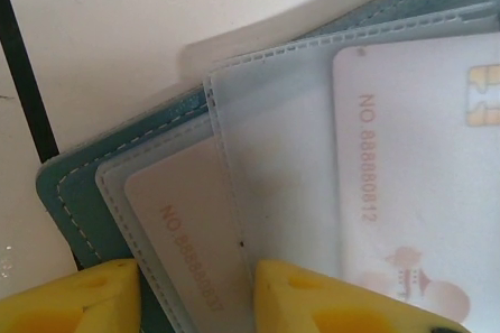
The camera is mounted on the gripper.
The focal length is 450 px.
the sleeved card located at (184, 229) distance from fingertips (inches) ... 0.5
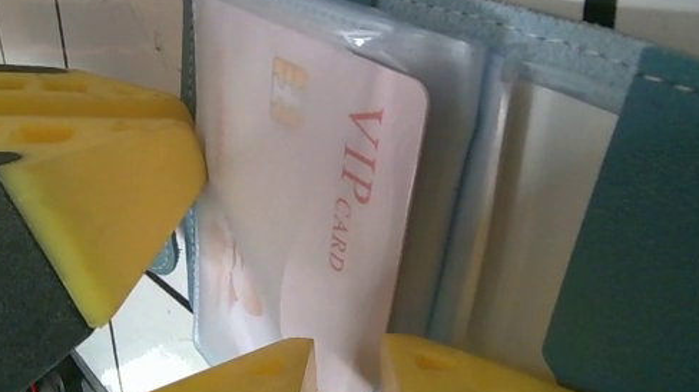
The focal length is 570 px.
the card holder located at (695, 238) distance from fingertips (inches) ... 2.2
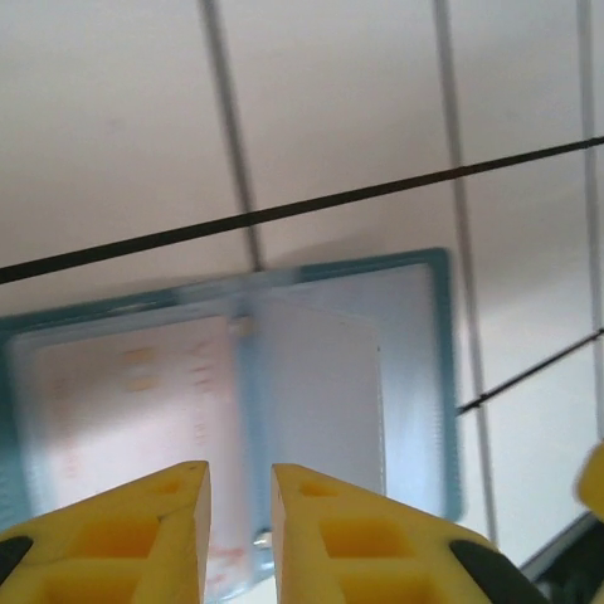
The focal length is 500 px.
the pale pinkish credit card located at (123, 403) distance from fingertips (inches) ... 2.2
